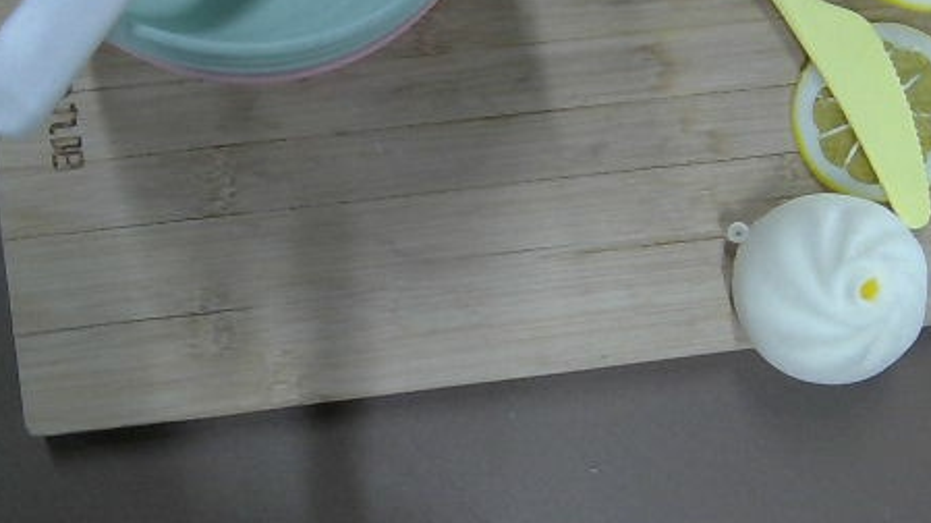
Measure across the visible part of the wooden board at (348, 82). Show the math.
Physical size ≈ 24.1 cm
Opposite edges: (61, 119), (785, 28)
Size in pixels = √((785 - 61)² + (119 - 28)²) = 730 px
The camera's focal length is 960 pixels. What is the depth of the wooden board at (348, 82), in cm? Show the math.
Distance from the camera = focal length · physical size / size in pixels = 960 · 24.1 / 730 = 31.7 cm
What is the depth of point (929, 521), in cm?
32.8
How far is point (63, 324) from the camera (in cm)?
31.1
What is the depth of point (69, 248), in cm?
31.1
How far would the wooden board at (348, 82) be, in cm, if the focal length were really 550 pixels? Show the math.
Distance from the camera = focal length · physical size / size in pixels = 550 · 24.1 / 730 = 18.2 cm
